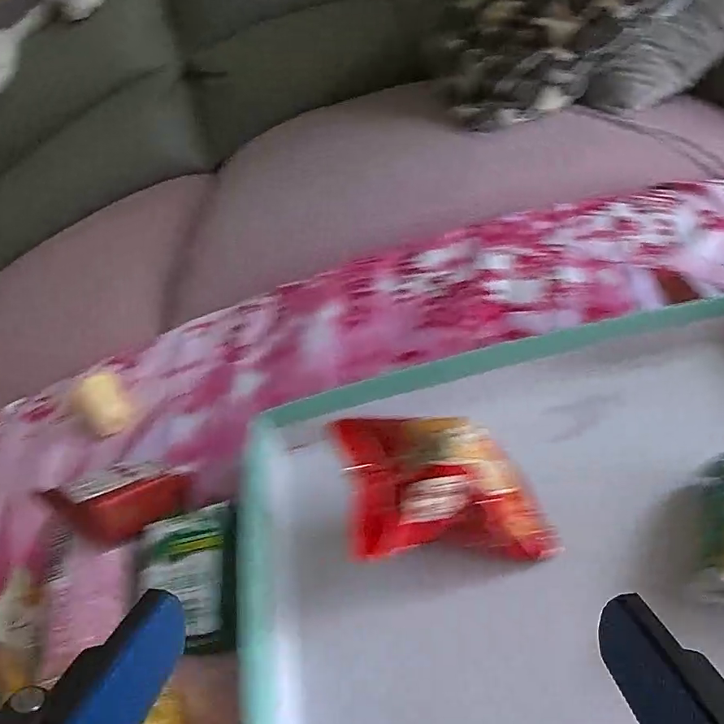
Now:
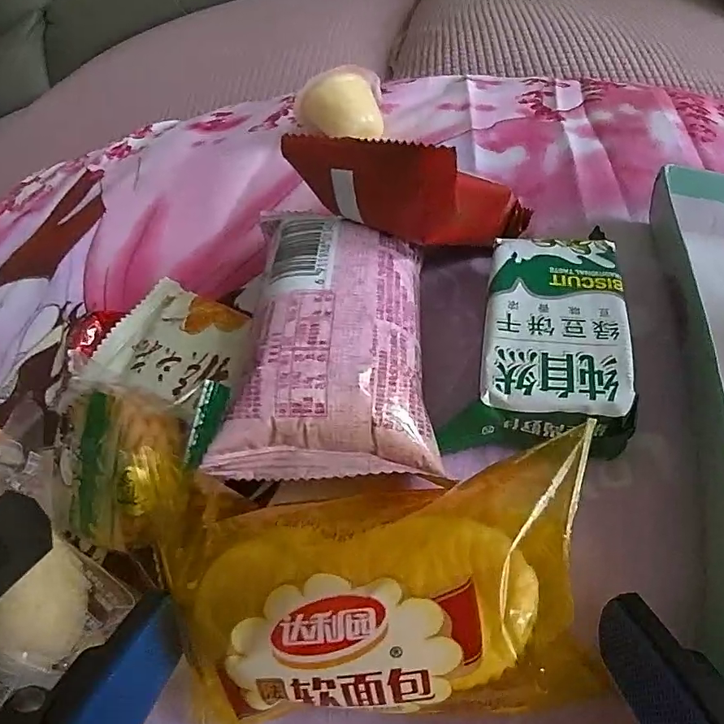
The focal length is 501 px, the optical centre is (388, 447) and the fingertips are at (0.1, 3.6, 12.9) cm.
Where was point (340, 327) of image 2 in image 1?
[72, 610]
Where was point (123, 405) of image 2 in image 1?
out of view
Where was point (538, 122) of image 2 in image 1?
[226, 368]
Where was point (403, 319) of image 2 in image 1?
[110, 592]
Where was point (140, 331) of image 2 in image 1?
[7, 607]
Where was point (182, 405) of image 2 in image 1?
[30, 655]
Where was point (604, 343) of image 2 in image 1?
[198, 588]
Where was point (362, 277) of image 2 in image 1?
[84, 573]
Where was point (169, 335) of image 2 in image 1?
[20, 610]
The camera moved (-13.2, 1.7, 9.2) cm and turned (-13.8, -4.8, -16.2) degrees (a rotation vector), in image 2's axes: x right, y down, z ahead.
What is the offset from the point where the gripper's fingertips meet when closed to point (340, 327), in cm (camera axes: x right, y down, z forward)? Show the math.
Same point in image 1: (72, 610)
Lens distortion: too large to triangulate
Depth by eye: about 12.7 cm
Right of the camera = (x - centre x) * depth / focal length = (340 - 388) * 12.7 / 501 = -1.2 cm
Down from the camera = (y - centre y) * depth / focal length = (327 - 447) * 12.7 / 501 = -3.0 cm
Offset = (right, down, depth) - fingertips = (-1.2, -3.0, 12.7) - (0.1, 3.6, 12.9) = (-1.3, -6.6, -0.2) cm
Would closing now pinch that exact spot? no
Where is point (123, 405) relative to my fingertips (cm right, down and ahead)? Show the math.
Same point in image 1: out of view, so can't triangulate
Depth by eye: about 12.7 cm
Right of the camera: about -7.5 cm
Down from the camera: about -1.2 cm
Offset = (right, down, depth) - fingertips = (-7.5, -1.2, 12.7) - (0.1, 3.6, 12.9) = (-7.6, -4.8, -0.2) cm
Would closing now pinch that exact spot? no
